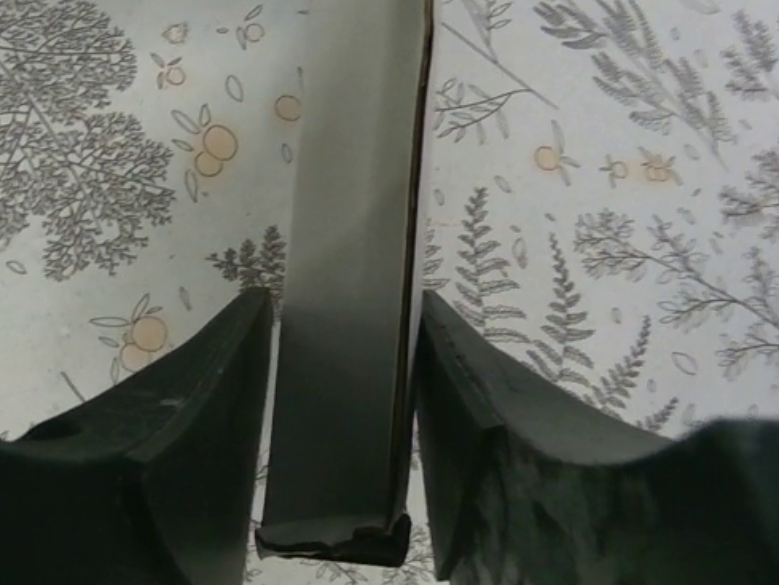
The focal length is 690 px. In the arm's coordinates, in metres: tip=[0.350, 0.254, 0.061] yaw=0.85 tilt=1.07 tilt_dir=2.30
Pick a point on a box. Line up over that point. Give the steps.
Box: pixel (333, 517)
Going straight down, the gripper lands at: (339, 306)
Gap right in the picture ~ -0.005 m
Gap up in the picture ~ -0.038 m
Picture right, in the arm's axes = (cos(yaw), sin(yaw)) = (cos(0.85), sin(0.85)) = (0.660, 0.751)
Picture up, in the arm's axes = (-sin(yaw), cos(yaw)) = (-0.751, 0.660)
Move = gap right * picture right + gap up * picture up = -0.005 * (0.660, 0.751) + (-0.038) * (-0.751, 0.660) = (0.025, -0.029) m
Target = tip + move = (0.350, 0.254) + (0.025, -0.029) = (0.375, 0.225) m
Length of the move = sqrt(0.025**2 + (-0.029)**2) = 0.038 m
Lined up to begin with (within 0.02 m)? 0.038 >= 0.02, so no
